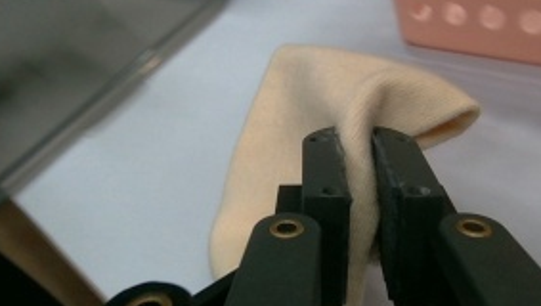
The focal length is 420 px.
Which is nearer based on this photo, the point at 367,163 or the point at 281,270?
the point at 281,270

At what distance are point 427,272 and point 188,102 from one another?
173 mm

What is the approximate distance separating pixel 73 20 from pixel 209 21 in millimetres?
136

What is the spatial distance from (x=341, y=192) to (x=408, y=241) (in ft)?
0.049

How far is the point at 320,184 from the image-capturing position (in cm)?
7.9

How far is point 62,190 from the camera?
0.697 ft

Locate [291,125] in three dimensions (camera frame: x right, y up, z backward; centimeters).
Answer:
(0.7, 0.9, -13.0)

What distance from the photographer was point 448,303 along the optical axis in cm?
6.8

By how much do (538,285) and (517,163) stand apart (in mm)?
97

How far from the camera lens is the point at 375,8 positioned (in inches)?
8.68

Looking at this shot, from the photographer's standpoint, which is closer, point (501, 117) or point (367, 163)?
point (367, 163)

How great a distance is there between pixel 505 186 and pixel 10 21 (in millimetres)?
416

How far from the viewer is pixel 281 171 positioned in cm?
13.0

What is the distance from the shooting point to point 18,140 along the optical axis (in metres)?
0.253

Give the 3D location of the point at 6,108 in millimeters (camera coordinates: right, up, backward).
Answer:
(-165, 29, -283)

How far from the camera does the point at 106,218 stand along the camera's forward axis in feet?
0.621

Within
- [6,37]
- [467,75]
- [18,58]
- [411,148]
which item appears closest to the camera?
[411,148]

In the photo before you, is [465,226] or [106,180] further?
[106,180]

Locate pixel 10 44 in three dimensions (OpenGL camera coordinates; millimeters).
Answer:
(-204, 86, -351)

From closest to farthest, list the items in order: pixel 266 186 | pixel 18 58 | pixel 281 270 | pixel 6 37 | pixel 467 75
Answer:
pixel 281 270 < pixel 266 186 < pixel 467 75 < pixel 18 58 < pixel 6 37

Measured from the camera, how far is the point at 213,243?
0.144 metres

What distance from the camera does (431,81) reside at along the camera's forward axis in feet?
0.351
